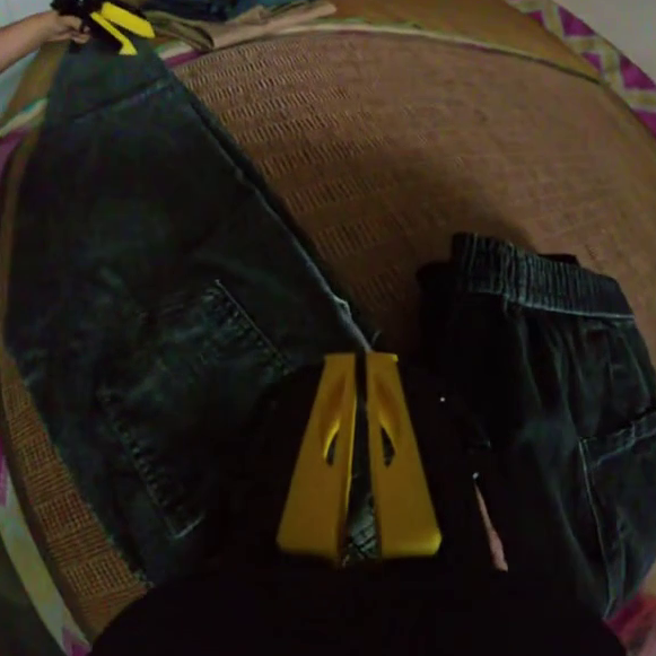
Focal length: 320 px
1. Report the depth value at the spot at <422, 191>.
17.8 in
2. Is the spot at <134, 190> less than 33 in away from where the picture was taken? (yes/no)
yes
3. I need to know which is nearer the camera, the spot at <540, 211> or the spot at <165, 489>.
the spot at <165, 489>
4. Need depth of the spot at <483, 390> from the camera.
10.1 in
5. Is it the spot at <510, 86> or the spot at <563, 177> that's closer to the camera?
the spot at <563, 177>
